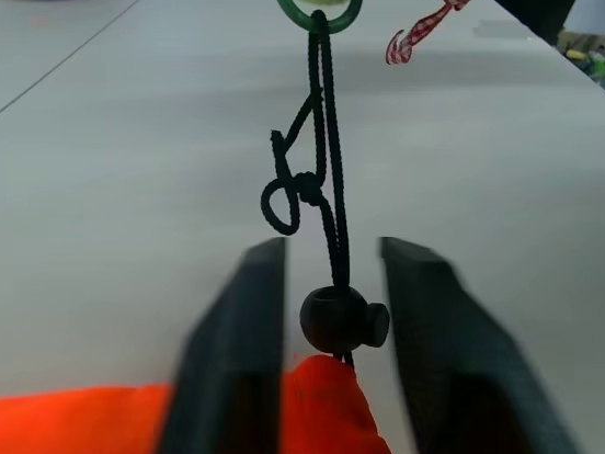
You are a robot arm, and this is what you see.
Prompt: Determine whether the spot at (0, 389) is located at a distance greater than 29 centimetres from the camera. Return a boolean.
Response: False

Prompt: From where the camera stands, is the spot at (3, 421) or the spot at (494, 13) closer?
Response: The spot at (3, 421).

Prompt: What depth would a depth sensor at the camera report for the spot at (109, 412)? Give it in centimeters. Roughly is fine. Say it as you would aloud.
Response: Ten centimetres.

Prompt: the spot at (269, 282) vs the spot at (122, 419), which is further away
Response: The spot at (122, 419).

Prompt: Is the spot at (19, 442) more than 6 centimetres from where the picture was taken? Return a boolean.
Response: True

